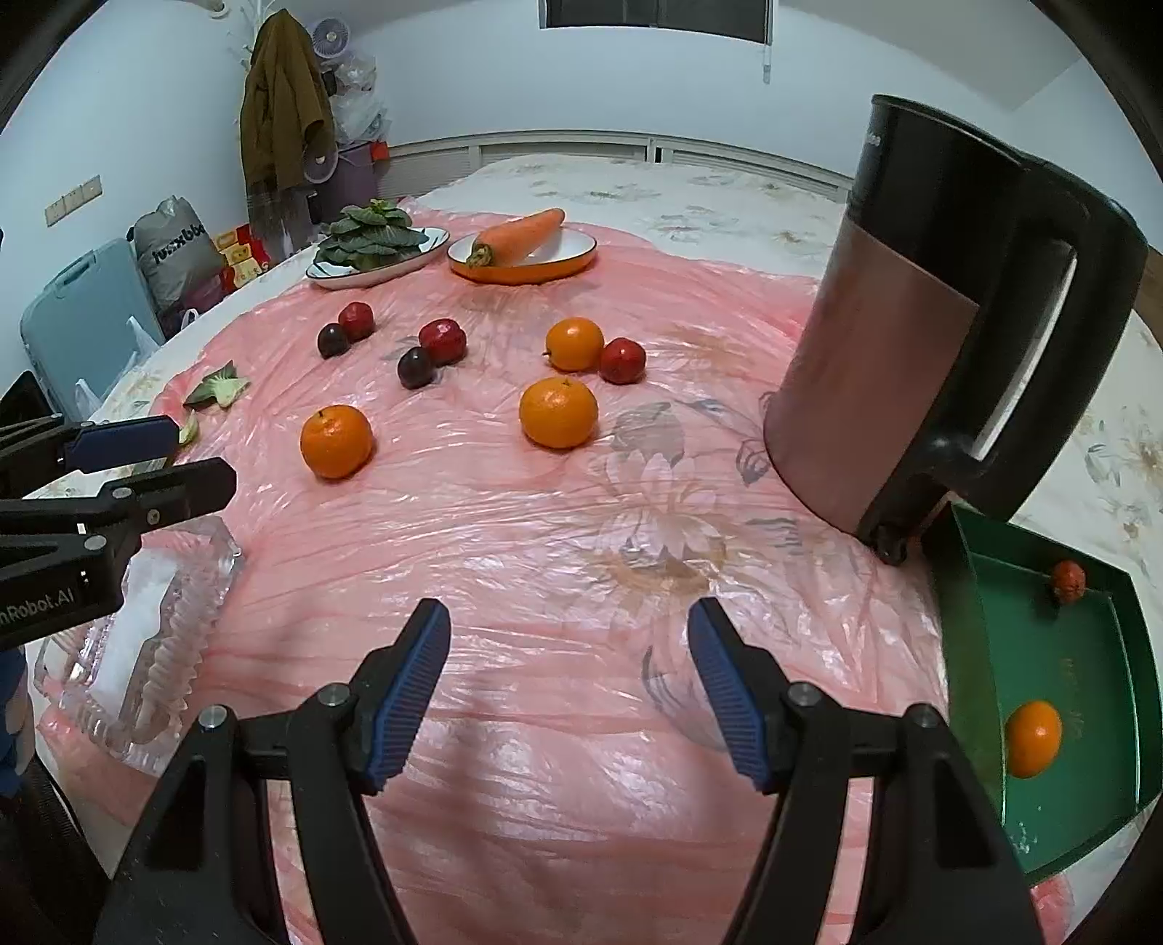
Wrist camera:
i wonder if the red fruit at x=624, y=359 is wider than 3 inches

No.

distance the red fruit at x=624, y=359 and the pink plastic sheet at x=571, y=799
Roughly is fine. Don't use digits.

Ten inches.

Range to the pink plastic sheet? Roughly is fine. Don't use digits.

Five inches.

